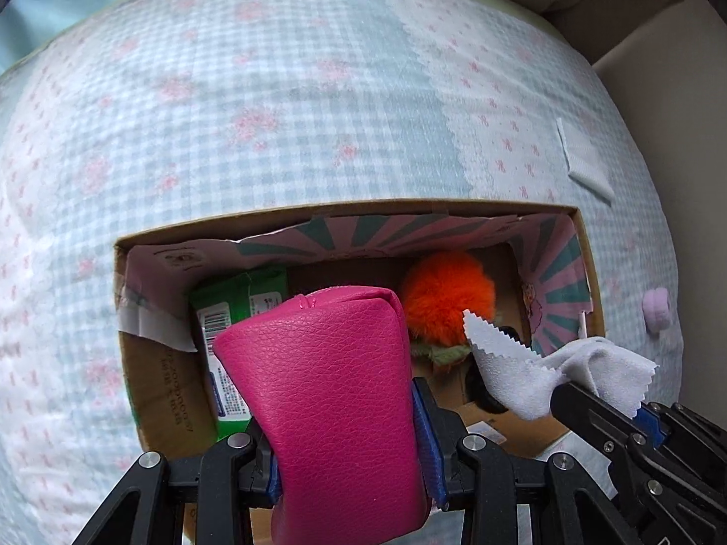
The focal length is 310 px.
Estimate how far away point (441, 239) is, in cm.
21.0
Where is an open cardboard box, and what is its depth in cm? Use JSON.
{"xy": [122, 319], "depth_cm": 11.7}
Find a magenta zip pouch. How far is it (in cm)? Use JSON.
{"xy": [329, 421], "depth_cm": 8.4}
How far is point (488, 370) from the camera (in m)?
0.127
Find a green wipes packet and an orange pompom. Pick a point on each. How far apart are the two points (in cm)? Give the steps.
Green wipes packet: at (237, 309), depth ≈ 18.7 cm
Orange pompom: at (450, 301), depth ≈ 20.3 cm
Offset across the image ≈ 13.9 cm
Depth offset = 20.3 − 18.7 = 1.6 cm
Total distance = √(offset across the image² + depth offset²) = √(13.9² + 1.6²) = 14.0 cm
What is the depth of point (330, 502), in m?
0.080
